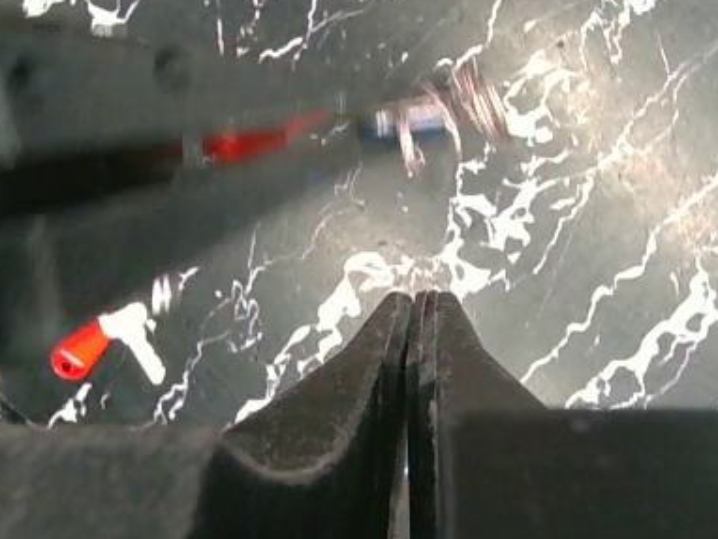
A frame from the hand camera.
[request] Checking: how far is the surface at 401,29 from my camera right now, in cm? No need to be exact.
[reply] Roughly 36 centimeters from the viewpoint.
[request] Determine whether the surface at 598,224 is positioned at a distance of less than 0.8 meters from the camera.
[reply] yes
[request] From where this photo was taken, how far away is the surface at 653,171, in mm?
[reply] Maybe 349 millimeters.
